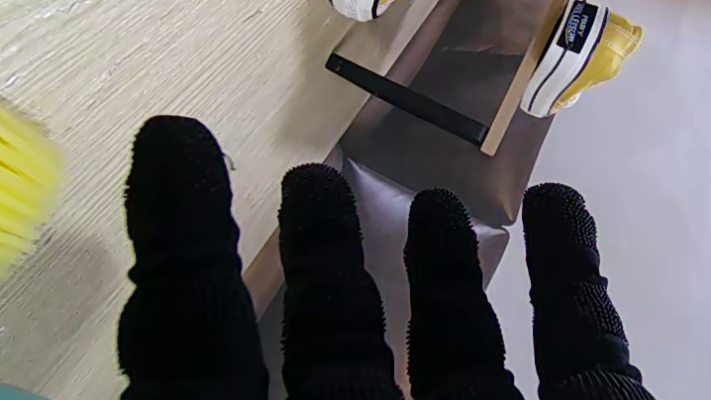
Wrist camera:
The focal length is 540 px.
How far off is pixel (209, 221) from whoever took this picture in centimeters? Number only. 9.2
Pixel (452, 314) is how far from the camera in centimeters? Number only. 11.1
Distance, pixel (297, 148) to pixel (209, 221) in centimeters? Number only. 45.3
Find the distance between pixel (297, 148) and the camera. Answer in centimeters. Number only. 54.1
what is distance of pixel (123, 218) to the camera
Answer in centimeters. Number only. 32.4
Of pixel (237, 387) and pixel (298, 113), which sits deeper in the scene? pixel (298, 113)
